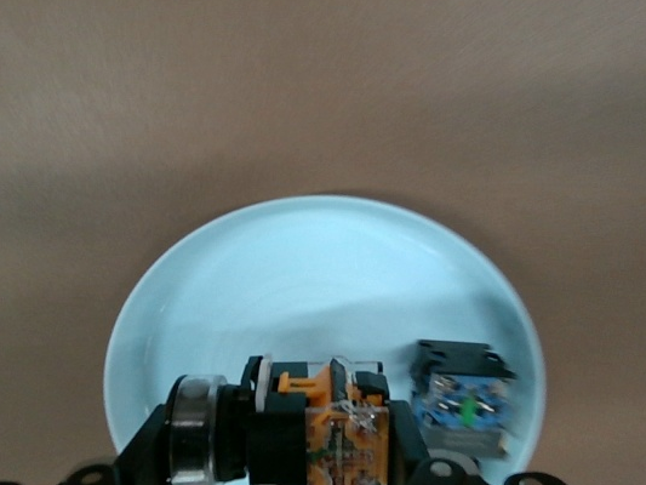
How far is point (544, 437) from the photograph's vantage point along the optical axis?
0.22m

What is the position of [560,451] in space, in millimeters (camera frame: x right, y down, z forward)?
(113, 100, 224)

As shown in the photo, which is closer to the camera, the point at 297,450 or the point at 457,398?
the point at 297,450

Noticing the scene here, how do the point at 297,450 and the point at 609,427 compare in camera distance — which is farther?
the point at 609,427

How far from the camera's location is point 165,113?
7.21 inches

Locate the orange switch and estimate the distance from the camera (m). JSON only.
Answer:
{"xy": [321, 439], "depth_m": 0.128}

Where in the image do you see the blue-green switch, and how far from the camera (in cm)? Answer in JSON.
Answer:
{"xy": [466, 400], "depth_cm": 18.3}

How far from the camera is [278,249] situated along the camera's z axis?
19.3 cm

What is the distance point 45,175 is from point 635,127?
237 millimetres

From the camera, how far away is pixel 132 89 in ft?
0.59

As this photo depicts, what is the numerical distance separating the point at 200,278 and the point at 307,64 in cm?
9.6

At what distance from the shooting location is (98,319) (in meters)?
0.21

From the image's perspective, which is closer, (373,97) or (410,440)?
(410,440)

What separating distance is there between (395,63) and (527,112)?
0.06 metres

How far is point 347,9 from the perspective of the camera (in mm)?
174

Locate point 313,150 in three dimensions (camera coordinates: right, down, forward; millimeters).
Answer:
(-4, -36, 187)

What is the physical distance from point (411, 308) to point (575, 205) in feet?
0.26

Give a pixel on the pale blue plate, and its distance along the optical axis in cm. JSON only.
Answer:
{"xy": [286, 263], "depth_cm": 19.5}

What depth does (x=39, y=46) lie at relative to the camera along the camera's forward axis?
177 millimetres

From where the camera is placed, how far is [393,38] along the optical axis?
0.579ft
